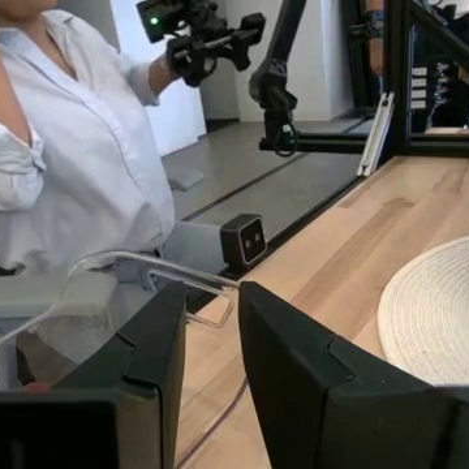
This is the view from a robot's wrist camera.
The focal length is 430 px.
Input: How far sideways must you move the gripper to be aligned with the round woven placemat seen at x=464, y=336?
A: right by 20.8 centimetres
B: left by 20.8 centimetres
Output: A: right by 20.8 centimetres
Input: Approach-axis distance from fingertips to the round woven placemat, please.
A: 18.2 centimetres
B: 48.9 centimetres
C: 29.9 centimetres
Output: A: 18.2 centimetres
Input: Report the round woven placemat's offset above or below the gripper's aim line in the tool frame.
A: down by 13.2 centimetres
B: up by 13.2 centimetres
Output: A: down by 13.2 centimetres
